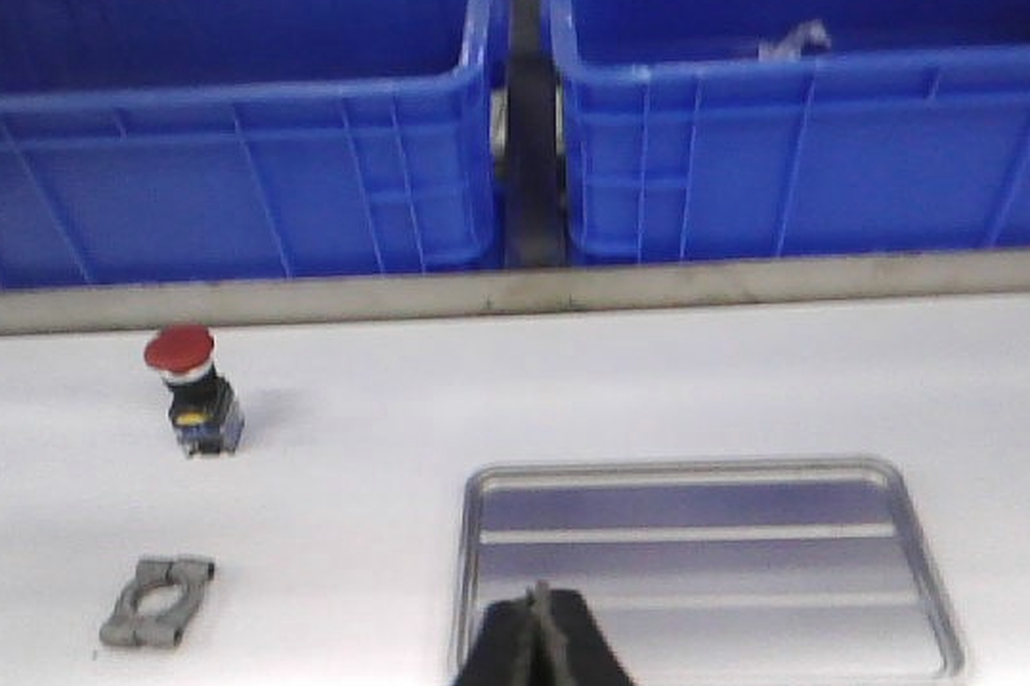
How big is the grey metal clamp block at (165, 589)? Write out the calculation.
Real size ≈ 5.2 cm
Opposite edges: (133, 646), (184, 556)
Size in the image = √((184 − 133)² + (646 − 556)²) = 103 px
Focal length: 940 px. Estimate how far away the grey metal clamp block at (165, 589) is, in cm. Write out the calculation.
Depth = focal length × real size ÷ size in the image = 940 × 5.2 ÷ 103 = 47.5 cm
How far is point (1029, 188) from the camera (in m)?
0.58
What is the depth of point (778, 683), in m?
0.43
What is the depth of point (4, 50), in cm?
77.6
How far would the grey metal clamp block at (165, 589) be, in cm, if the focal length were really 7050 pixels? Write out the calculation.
Depth = focal length × real size ÷ size in the image = 7050 × 5.2 ÷ 103 = 355.9 cm
